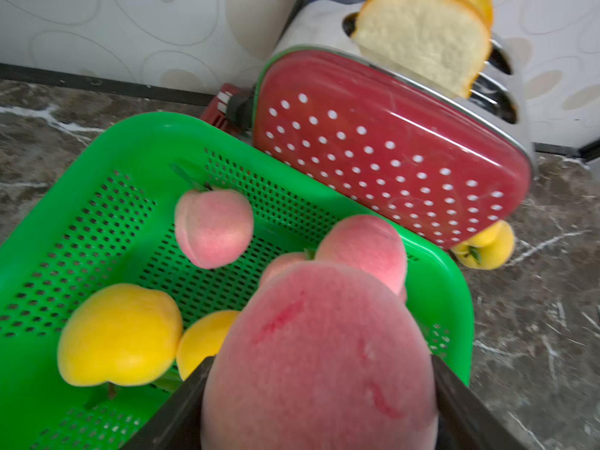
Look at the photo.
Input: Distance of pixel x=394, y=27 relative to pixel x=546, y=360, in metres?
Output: roughly 0.495 m
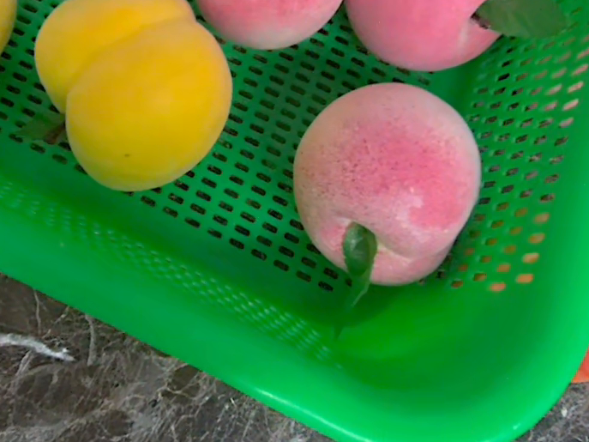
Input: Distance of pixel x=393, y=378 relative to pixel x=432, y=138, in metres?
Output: roughly 0.081 m
